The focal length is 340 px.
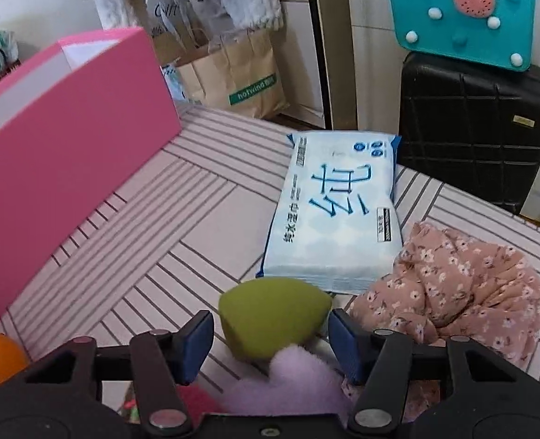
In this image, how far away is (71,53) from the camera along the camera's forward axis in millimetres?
335

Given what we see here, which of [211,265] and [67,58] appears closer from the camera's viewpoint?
[211,265]

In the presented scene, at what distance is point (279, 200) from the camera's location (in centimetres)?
21.8

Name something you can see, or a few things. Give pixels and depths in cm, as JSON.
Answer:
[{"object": "black suitcase", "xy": [476, 131], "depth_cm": 62.2}, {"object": "teal bag", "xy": [463, 11], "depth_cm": 48.9}]

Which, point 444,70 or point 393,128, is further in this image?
point 393,128

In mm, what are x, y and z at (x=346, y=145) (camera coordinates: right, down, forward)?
(53, -52, 234)

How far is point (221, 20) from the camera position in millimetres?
1263

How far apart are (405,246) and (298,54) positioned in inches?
47.03

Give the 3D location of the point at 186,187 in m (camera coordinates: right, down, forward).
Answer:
(-0.064, -0.025, 0.263)

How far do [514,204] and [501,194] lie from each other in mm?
45

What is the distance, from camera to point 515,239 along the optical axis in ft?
0.60

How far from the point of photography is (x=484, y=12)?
464 millimetres

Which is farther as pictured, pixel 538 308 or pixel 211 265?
pixel 211 265

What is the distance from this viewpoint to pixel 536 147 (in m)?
0.55

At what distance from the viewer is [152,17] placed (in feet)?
3.99

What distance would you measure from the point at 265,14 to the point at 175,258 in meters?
1.08

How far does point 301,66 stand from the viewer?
119.9 centimetres

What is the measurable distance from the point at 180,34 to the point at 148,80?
1305 millimetres
